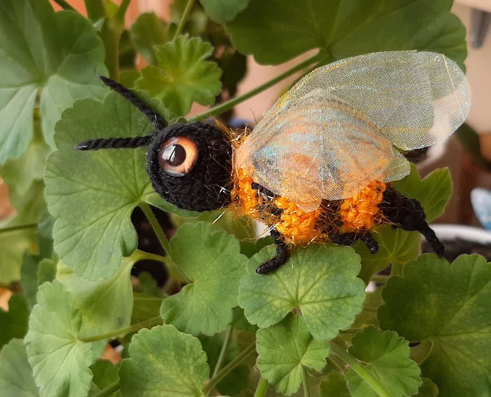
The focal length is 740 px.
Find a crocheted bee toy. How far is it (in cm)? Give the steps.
Location: (313, 152)
Edge pixels: (80, 149), (464, 118)
Span in pixels = √((464 - 80)² + (149 - 118)²) = 385 px
Actual span ≈ 11.7 cm
Distance from the camera = focal length × actual span / span in pixels = 740 × 11.7 / 385 = 22.5 cm
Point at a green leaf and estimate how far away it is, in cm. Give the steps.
Location: (97, 186)
Edge pixels: (90, 279), (109, 94)
Span in pixels = √((109 - 90)² + (279 - 94)²) = 186 px
Actual span ≈ 6.4 cm
Distance from the camera = focal length × actual span / span in pixels = 740 × 6.4 / 186 = 25.5 cm
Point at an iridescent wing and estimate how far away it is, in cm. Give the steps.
Location: (354, 125)
Edge pixels: (236, 167), (463, 76)
Span in pixels = √((463 - 236)² + (167 - 76)²) = 245 px
Actual span ≈ 7.4 cm
Distance from the camera = focal length × actual span / span in pixels = 740 × 7.4 / 245 = 22.4 cm
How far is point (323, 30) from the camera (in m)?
0.290
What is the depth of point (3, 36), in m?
0.289
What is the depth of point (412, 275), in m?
0.245
